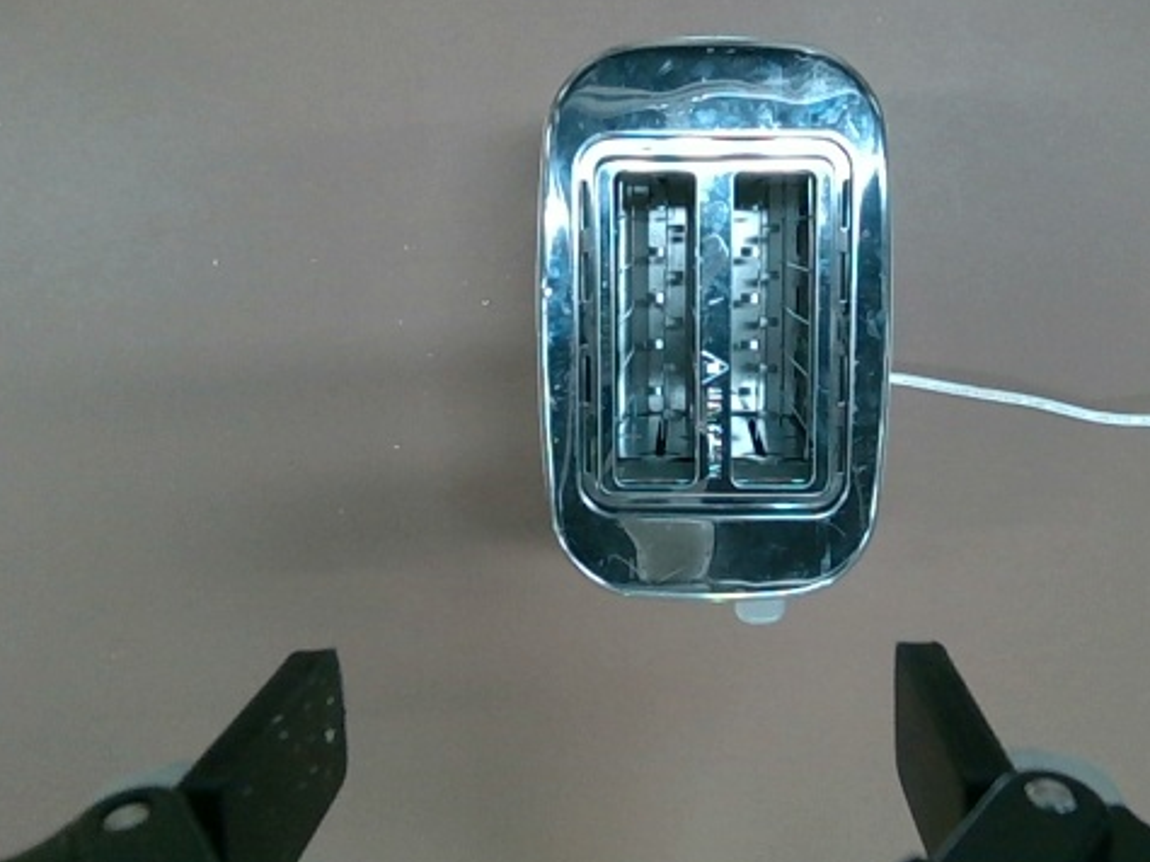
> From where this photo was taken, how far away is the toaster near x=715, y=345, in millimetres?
410 mm
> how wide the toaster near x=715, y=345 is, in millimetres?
152 mm
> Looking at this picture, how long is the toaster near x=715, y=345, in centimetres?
24.5 cm
